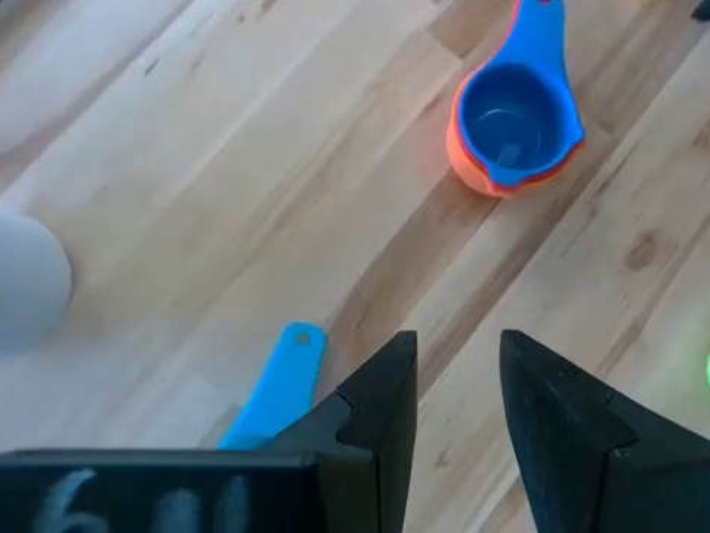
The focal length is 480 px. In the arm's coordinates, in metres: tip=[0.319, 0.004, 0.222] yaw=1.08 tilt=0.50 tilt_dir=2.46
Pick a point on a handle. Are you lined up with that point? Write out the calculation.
Handle: pixel (284, 393)
Spot straight below the gripper: (403, 344)
Error right in the image ≈ -0.078 m
Error up in the image ≈ -0.030 m
Image right, in the arm's axes = (cos(yaw), sin(yaw)) = (cos(1.08), sin(1.08)) = (0.471, 0.882)
Image up, in the arm's axes = (-sin(yaw), cos(yaw)) = (-0.882, 0.471)
Move = error right · image right + error up · image up = -0.078 · (0.471, 0.882) + (-0.030) · (-0.882, 0.471) = (-0.010, -0.083) m
New position = tip + move = (0.319, 0.004) + (-0.010, -0.083) = (0.309, -0.079) m
Length of the move = √((-0.010)² + (-0.083)²) = 0.084 m
Lined up (within 0.02 m)? 0.084 ≥ 0.02, so no
